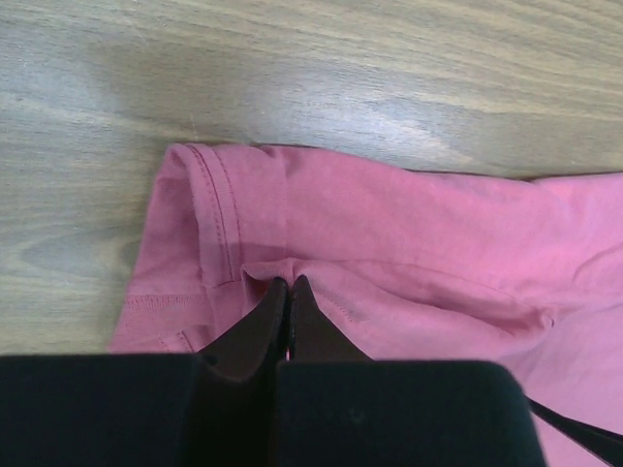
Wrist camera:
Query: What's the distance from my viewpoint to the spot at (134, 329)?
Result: Roughly 0.172 metres
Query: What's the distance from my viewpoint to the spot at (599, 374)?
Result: Roughly 0.319 metres
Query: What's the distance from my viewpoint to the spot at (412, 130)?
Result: Roughly 0.199 metres
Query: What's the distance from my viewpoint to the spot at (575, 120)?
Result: Roughly 0.233 metres
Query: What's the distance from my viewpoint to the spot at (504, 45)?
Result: Roughly 0.202 metres
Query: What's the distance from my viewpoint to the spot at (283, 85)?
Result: Roughly 0.171 metres
